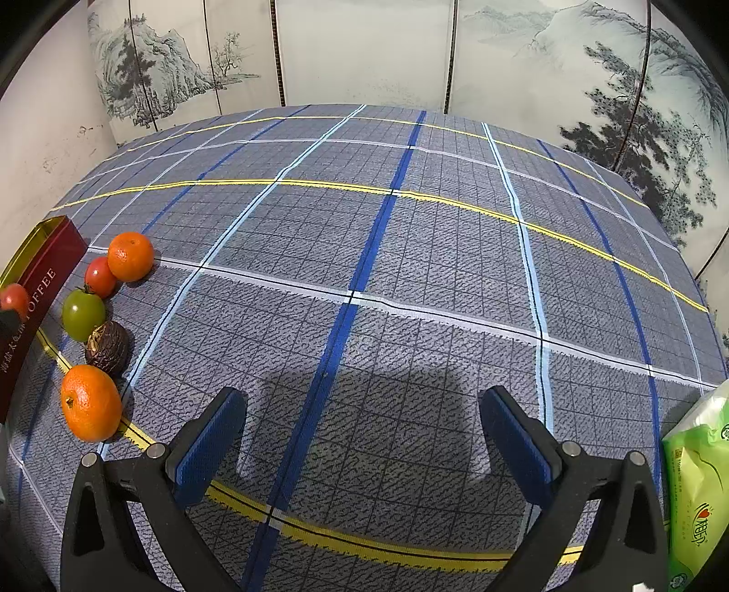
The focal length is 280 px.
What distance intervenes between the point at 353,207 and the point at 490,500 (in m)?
0.19

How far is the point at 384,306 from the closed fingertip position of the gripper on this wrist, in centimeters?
4.1

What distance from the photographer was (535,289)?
148mm

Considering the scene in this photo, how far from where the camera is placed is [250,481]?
9.0 cm

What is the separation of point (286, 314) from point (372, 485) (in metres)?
0.09

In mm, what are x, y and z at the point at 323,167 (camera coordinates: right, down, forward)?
(-36, -131, 235)

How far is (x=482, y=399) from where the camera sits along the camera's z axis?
0.10 meters

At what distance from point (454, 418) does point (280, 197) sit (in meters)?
0.20

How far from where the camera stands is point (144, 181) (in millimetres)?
271

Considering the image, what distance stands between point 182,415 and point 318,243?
0.13 m

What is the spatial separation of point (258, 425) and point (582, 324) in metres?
0.18

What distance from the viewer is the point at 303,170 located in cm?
23.2

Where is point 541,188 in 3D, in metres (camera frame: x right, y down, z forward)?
(0.189, -0.127, 0.230)

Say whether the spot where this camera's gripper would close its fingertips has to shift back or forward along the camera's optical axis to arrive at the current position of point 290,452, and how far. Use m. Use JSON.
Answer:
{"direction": "back", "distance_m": 0.031}

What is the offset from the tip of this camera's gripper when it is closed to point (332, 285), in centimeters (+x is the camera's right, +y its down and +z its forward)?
(-1.7, -4.9, 2.0)

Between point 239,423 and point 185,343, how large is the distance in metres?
0.06

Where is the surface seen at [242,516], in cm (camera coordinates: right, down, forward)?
(-4.7, 8.2, 8.1)

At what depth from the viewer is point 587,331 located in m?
0.13

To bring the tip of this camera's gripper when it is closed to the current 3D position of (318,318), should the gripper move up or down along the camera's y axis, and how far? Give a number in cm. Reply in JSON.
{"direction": "up", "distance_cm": 3.2}

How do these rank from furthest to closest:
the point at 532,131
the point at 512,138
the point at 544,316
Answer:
the point at 532,131, the point at 512,138, the point at 544,316

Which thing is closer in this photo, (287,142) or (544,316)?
(544,316)

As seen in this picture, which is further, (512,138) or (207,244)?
(512,138)

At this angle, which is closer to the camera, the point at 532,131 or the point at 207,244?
the point at 207,244

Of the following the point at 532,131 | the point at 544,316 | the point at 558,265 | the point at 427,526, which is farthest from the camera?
the point at 532,131

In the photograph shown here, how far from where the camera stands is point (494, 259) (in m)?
0.16

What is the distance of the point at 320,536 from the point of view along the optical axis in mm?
78

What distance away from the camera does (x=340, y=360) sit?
12.3 cm
